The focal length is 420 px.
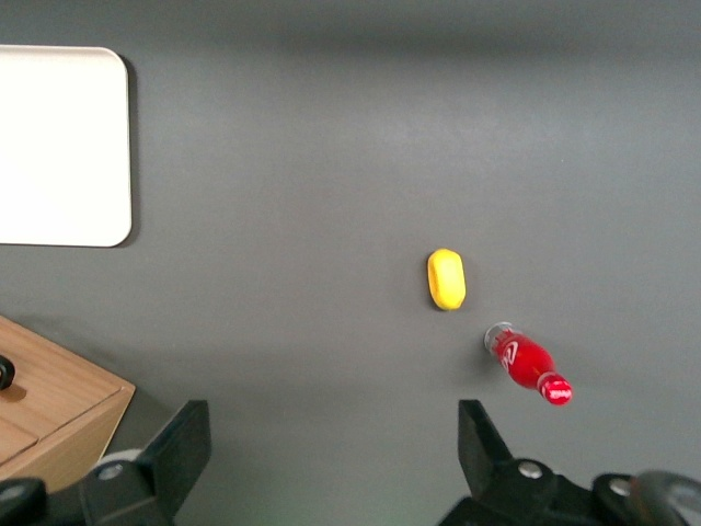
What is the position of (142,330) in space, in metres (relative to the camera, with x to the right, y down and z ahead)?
(-0.305, 0.096, 0.602)

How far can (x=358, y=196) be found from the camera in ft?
1.909

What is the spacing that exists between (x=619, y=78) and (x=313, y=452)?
2.219 ft

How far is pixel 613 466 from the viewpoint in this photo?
2.054ft

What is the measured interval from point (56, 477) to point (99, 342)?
18.5cm

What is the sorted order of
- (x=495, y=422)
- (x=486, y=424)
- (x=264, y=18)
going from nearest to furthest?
(x=486, y=424) < (x=264, y=18) < (x=495, y=422)

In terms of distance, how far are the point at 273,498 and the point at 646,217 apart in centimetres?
67.6

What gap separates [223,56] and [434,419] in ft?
1.929

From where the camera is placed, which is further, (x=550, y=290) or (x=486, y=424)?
(x=550, y=290)

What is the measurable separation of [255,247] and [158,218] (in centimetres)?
14.1

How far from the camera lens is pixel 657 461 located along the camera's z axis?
625 millimetres

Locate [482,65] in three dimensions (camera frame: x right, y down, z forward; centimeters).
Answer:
(17.1, -26.7, 56.3)

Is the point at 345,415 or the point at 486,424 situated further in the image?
the point at 345,415

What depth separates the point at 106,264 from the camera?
23.32 inches

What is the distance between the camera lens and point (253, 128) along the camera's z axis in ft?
1.878

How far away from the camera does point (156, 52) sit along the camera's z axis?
1.849 feet

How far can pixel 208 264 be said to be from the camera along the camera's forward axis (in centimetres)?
59.2

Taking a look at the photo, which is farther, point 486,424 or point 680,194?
point 680,194

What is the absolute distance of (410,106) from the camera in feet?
1.868

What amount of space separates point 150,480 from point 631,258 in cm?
65.9

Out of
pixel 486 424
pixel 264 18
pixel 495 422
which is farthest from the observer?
pixel 495 422

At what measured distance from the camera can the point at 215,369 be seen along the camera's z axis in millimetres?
609

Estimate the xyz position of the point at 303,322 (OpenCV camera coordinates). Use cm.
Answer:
(-7.3, 8.4, 60.2)
